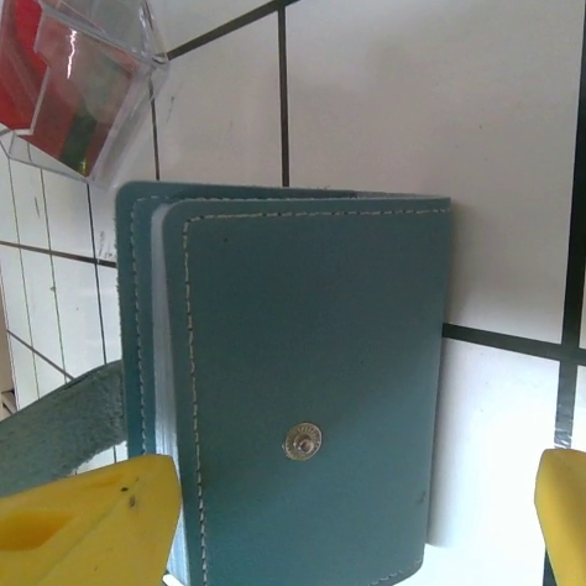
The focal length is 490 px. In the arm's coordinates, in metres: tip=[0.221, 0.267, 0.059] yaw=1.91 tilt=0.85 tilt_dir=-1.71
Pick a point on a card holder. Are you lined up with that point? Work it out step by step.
Card holder: at (309, 366)
Where the gripper would land if it went straight down: (487, 412)
Error right in the image: about -0.018 m
Error up in the image: about 0.018 m
Image right, in the arm's axes = (cos(yaw), sin(yaw)) = (cos(1.91), sin(1.91)) = (-0.333, 0.943)
Image up, in the arm's axes = (-sin(yaw), cos(yaw)) = (-0.943, -0.333)
Move = error right * image right + error up * image up = -0.018 * (-0.333, 0.943) + 0.018 * (-0.943, -0.333) = (-0.011, -0.023) m
Target = tip + move = (0.221, 0.267) + (-0.011, -0.023) = (0.210, 0.244) m
Distance to move = sqrt((-0.011)^2 + (-0.023)^2) = 0.025 m
Lined up (within 0.02 m)? 0.025 >= 0.02, so no
